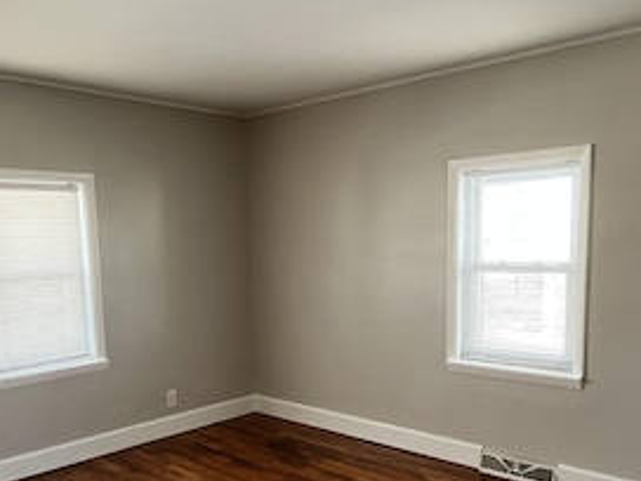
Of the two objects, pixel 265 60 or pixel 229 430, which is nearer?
pixel 265 60

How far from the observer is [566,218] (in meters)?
3.52

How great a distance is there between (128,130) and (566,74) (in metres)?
2.91

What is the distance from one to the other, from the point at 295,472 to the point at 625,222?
245cm

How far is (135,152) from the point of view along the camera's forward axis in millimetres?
4508

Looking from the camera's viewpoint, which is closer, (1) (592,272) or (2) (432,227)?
(1) (592,272)

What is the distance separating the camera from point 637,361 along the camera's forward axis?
3175mm

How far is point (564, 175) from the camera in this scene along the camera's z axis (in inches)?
140

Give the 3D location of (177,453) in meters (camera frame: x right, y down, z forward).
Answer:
(-1.02, 1.55, 4.19)

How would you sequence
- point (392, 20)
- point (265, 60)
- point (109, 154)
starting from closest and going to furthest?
1. point (392, 20)
2. point (265, 60)
3. point (109, 154)

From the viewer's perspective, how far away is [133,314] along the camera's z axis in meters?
4.45

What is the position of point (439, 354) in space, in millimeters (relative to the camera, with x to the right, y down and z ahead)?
(800, 791, 4002)

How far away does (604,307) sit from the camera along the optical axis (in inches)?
130

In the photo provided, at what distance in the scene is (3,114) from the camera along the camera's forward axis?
385 centimetres

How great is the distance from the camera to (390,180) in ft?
14.1

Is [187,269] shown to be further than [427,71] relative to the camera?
Yes

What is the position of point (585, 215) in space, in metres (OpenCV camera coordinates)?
(1.46, -0.11, 3.38)

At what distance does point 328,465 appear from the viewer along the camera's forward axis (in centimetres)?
390

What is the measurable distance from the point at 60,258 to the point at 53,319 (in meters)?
0.42

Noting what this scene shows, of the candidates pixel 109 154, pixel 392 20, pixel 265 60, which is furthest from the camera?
pixel 109 154

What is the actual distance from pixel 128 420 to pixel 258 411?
1242mm

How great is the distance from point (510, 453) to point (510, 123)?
200 cm

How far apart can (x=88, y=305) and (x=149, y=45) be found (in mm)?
1878
